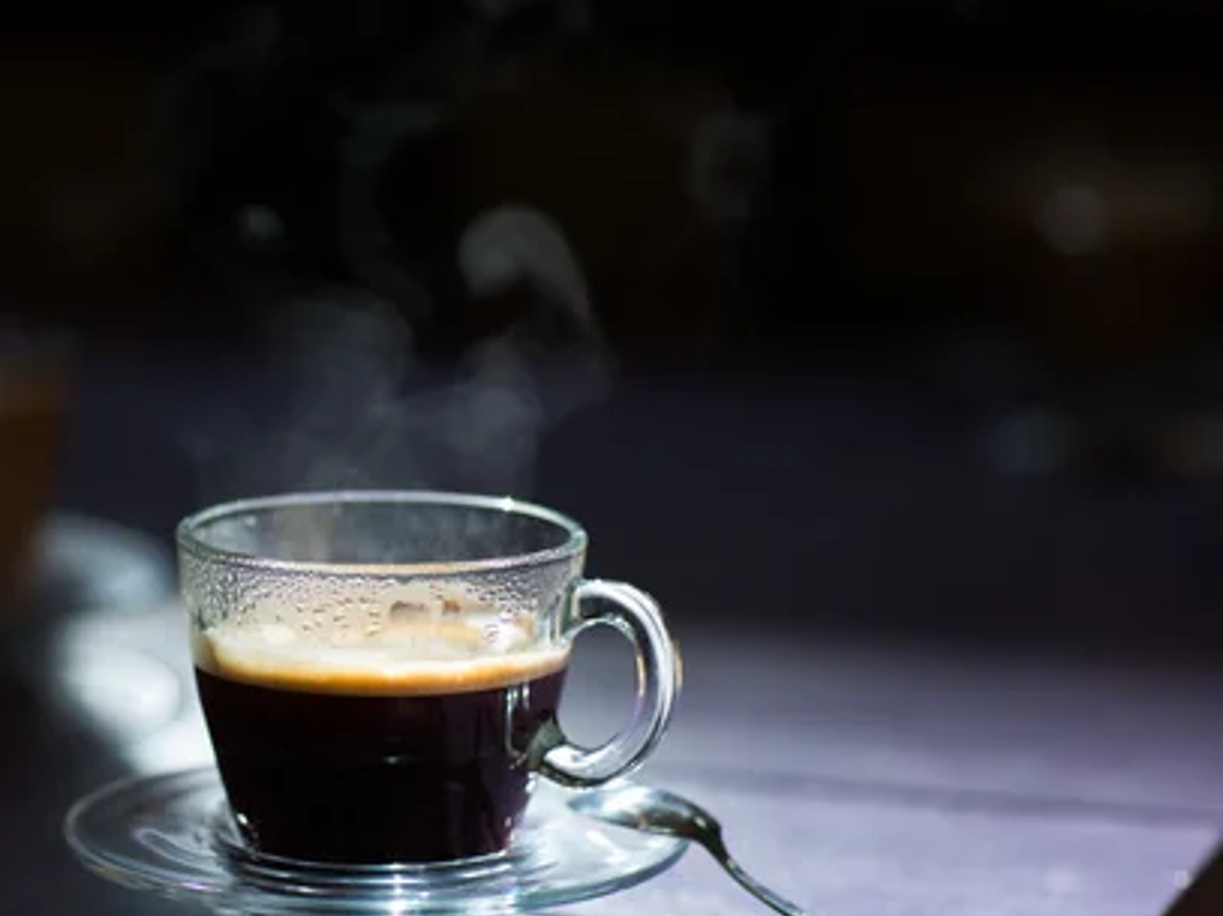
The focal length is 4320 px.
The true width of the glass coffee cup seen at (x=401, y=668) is 10 centimeters.
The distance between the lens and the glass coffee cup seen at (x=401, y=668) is 86 centimeters.
